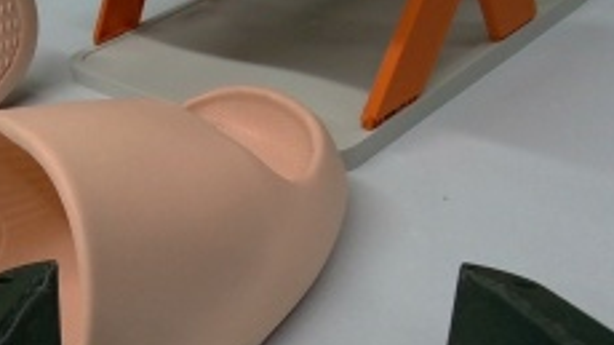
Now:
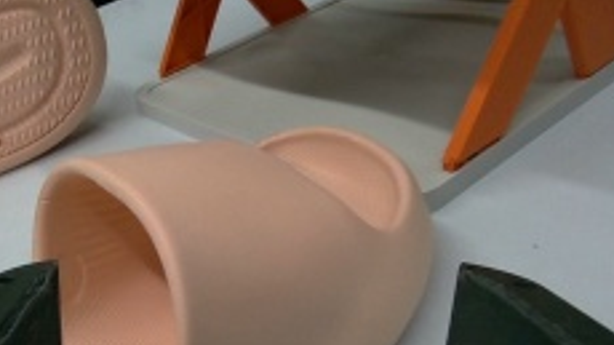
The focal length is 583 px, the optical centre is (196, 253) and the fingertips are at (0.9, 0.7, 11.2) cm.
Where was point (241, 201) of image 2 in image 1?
[148, 152]
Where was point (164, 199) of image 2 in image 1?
[67, 148]
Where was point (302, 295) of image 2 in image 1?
[210, 242]
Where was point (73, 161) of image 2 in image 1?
out of view
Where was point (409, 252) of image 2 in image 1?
[322, 205]
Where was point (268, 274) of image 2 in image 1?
[174, 221]
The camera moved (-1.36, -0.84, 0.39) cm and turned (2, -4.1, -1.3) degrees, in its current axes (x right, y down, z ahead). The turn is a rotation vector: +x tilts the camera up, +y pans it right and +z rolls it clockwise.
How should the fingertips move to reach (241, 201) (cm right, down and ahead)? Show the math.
Match in image 1: (148, 152)
Lens distortion: small
Without the rotation = (148, 152) rotated by (-2, 4.1, 1.3) degrees = (192, 173)
Parallax in x = 192 − 241 = -49 px
Pixels from centre = 192 − 196 = -4 px
Depth = (focal length × move right − pixels from centre × move ahead) / parallax = (583 × (-1.36) − (-4) × 0.39) / (-49) = (-792.88 − (-1.56)) / (-49) = -791.32 / (-49) = 16.1 cm
Right of the camera = (x − centre x) × depth / focal length = (241 − 196) × 16.1 / 583 = 1.2 cm
Down from the camera = (y − centre y) × depth / focal length = (201 − 253) × 16.1 / 583 = -1.4 cm
Offset = (right, down, depth) − fingertips = (1.2, -1.4, 16.1) − (0.9, 0.7, 11.2) = (0.3, -2.1, 4.9) cm
Between the fingers? no
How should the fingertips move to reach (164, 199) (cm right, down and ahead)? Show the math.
Match in image 1: (67, 148)
Lens distortion: small
Without the rotation = (67, 148) rotated by (-2, 4.1, 1.3) degrees = (113, 168)
Parallax in x = 113 − 164 = -51 px
Pixels from centre = 113 − 196 = -83 px
Depth = (focal length × move right − pixels from centre × move ahead) / parallax = (583 × (-1.36) − (-83) × 0.39) / (-51) = (-792.88 − (-32.37)) / (-51) = -760.51 / (-51) = 14.9 cm
Right of the camera = (x − centre x) × depth / focal length = (164 − 196) × 14.9 / 583 = -0.8 cm
Down from the camera = (y − centre y) × depth / focal length = (199 − 253) × 14.9 / 583 = -1.4 cm
Offset = (right, down, depth) − fingertips = (-0.8, -1.4, 14.9) − (0.9, 0.7, 11.2) = (-1.7, -2.1, 3.7) cm
Between the fingers? no
